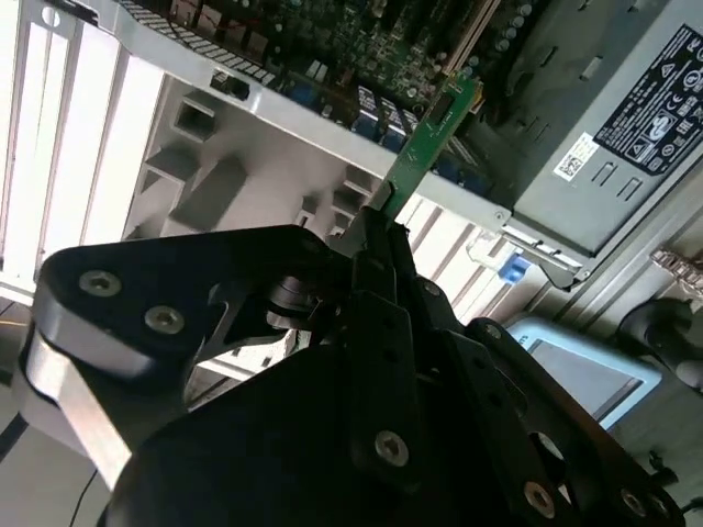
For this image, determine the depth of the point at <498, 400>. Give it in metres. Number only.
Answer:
0.086
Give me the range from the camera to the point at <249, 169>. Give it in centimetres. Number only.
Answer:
41.4
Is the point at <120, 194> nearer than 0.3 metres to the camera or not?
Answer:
Nope
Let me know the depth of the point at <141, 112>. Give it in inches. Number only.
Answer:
15.4
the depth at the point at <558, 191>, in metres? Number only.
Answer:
0.254
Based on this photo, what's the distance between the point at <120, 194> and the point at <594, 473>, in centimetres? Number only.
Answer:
45.6
